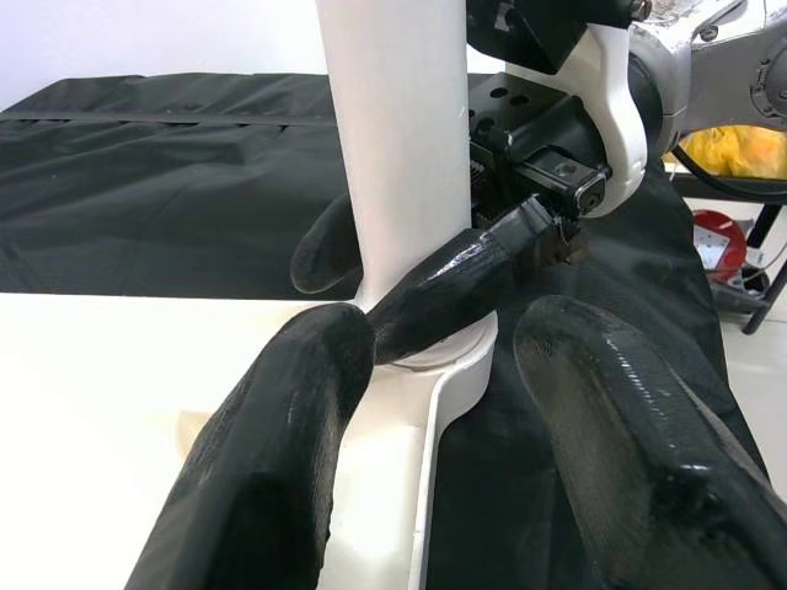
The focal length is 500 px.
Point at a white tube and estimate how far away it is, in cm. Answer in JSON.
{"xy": [397, 54], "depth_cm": 13.3}
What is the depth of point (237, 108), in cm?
47.6
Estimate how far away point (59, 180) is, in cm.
39.2
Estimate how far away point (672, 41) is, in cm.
18.3
